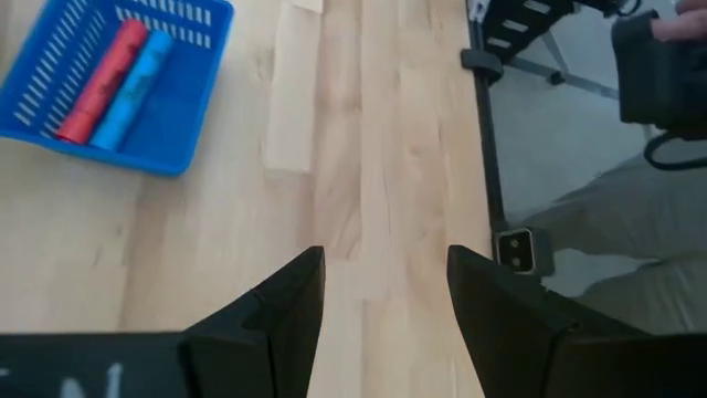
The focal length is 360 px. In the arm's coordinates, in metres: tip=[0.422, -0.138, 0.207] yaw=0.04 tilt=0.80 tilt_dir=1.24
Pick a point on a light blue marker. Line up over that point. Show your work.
Light blue marker: pixel (134, 88)
Going straight down, the gripper lands at: (282, 316)
Gap right in the picture: about -0.135 m
Gap up in the picture: about 0.168 m
Picture right, in the arm's axes = (cos(yaw), sin(yaw)) = (cos(0.04), sin(0.04)) = (0.999, 0.040)
Picture up, in the arm's axes = (-sin(yaw), cos(yaw)) = (-0.040, 0.999)
Move = gap right * picture right + gap up * picture up = -0.135 * (0.999, 0.040) + 0.168 * (-0.040, 0.999) = (-0.142, 0.162) m
New position = tip + move = (0.422, -0.138) + (-0.142, 0.162) = (0.280, 0.024) m
Length of the move = sqrt((-0.142)^2 + 0.162^2) = 0.215 m
Lined up before the move (within 0.02 m)? 0.215 >= 0.02, so no
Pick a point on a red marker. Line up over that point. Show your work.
Red marker: pixel (103, 80)
Going straight down, the gripper lands at: (282, 316)
Gap right in the picture: about -0.158 m
Gap up in the picture: about 0.170 m
Picture right, in the arm's axes = (cos(yaw), sin(yaw)) = (cos(0.04), sin(0.04)) = (0.999, 0.040)
Picture up, in the arm's axes = (-sin(yaw), cos(yaw)) = (-0.040, 0.999)
Move = gap right * picture right + gap up * picture up = -0.158 * (0.999, 0.040) + 0.170 * (-0.040, 0.999) = (-0.165, 0.164) m
New position = tip + move = (0.422, -0.138) + (-0.165, 0.164) = (0.257, 0.026) m
Length of the move = sqrt((-0.165)^2 + 0.164^2) = 0.233 m
Lined up before the move (within 0.02 m)? 0.233 >= 0.02, so no
